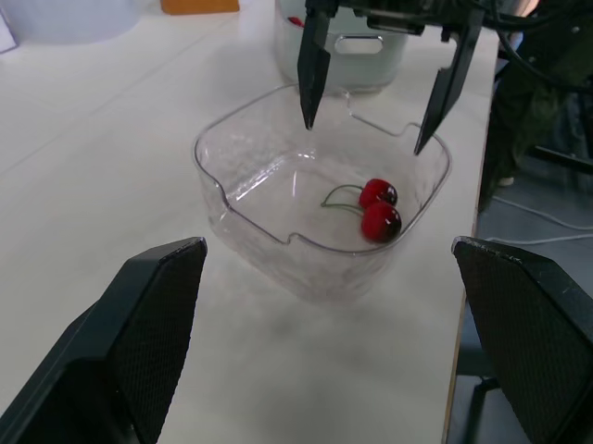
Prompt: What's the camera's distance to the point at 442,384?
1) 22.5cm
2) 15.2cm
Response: 1) 22.5cm

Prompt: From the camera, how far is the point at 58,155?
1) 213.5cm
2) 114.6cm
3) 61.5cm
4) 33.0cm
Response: 4) 33.0cm

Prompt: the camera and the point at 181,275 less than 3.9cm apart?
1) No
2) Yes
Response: 1) No

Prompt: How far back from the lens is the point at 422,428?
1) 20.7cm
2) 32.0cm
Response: 1) 20.7cm

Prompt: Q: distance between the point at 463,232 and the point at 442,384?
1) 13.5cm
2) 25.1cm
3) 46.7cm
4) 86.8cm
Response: 1) 13.5cm

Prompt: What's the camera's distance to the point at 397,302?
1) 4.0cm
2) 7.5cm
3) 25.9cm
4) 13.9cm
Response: 3) 25.9cm

